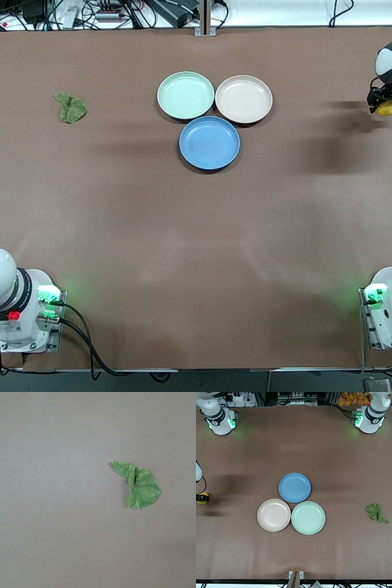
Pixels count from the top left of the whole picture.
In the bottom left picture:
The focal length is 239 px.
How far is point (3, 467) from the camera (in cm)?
63.7
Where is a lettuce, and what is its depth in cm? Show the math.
Pixel: (139, 485)
Endpoints: (128, 463), (147, 505)
Apparent size = sqrt((147 - 128)^2 + (505 - 463)^2) = 46 px
Physical size ≈ 12.0 cm
Depth = focal length * physical size / apparent size = 239 * 12.0 / 46 = 62.3 cm
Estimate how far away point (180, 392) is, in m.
0.591
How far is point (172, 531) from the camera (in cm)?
63.1
